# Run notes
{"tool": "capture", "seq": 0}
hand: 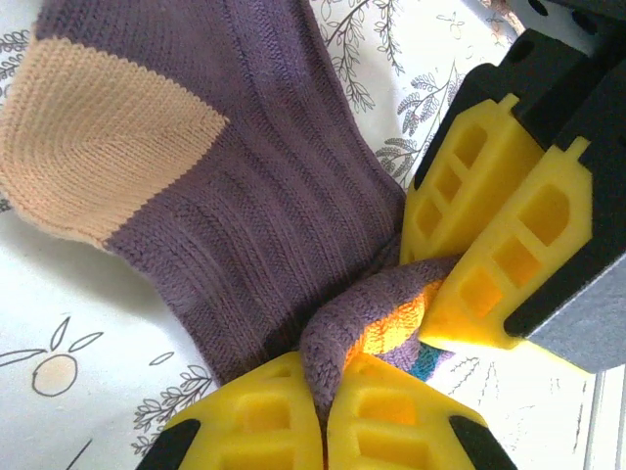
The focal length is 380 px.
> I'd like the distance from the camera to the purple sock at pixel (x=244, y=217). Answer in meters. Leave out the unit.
0.091
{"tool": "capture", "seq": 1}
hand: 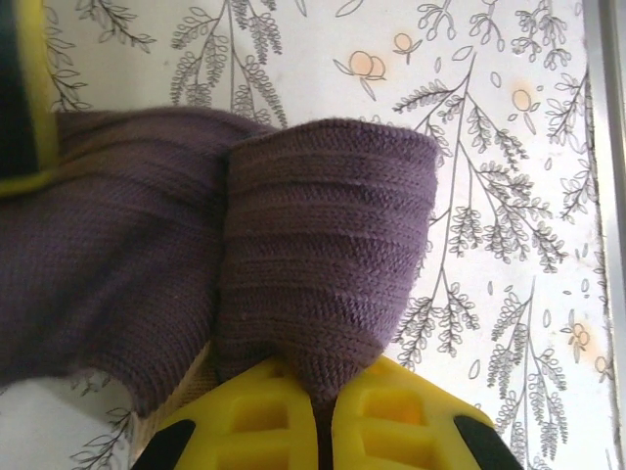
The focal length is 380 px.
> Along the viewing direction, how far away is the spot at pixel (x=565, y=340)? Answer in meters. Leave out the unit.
0.144
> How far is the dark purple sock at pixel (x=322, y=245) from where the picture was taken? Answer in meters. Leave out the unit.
0.073
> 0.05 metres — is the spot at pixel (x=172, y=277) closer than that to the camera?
no
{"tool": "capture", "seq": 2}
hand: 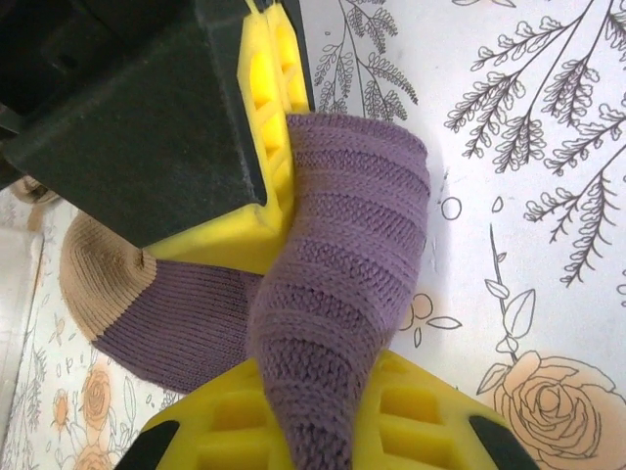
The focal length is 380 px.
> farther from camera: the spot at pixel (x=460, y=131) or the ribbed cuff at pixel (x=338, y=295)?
spot at pixel (x=460, y=131)
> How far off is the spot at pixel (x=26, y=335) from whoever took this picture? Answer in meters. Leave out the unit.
0.256
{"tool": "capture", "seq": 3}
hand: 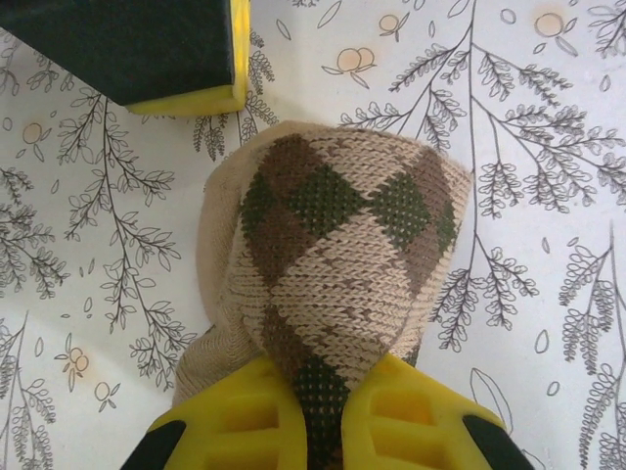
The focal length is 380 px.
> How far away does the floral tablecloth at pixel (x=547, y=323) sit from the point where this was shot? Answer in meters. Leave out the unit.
0.113
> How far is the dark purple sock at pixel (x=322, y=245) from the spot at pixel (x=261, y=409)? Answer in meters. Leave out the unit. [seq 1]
0.033
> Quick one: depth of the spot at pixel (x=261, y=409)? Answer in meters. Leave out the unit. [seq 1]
0.072
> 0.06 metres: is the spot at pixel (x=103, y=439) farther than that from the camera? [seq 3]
yes
